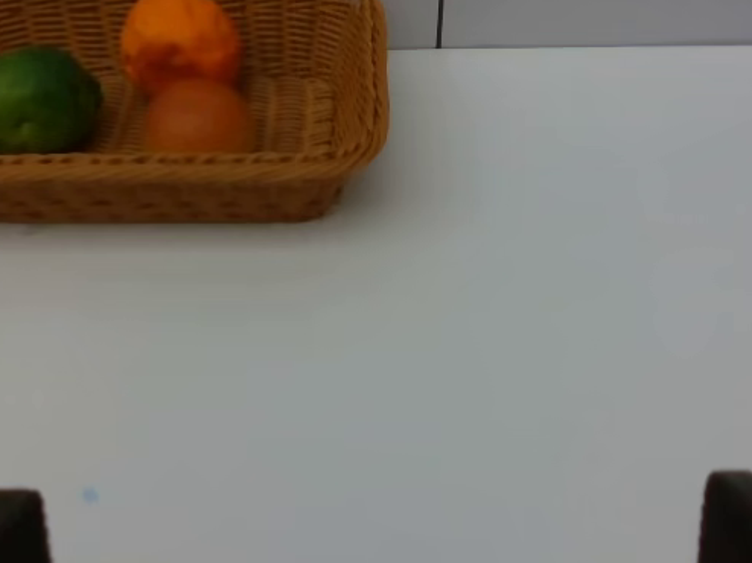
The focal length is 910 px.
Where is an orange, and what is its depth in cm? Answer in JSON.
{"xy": [180, 35], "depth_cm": 56.0}
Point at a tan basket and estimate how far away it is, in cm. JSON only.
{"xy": [315, 40], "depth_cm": 63.3}
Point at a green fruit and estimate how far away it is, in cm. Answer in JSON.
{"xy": [28, 101], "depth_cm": 53.5}
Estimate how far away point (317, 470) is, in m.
0.435
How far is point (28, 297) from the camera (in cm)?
51.7
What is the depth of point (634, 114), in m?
0.619
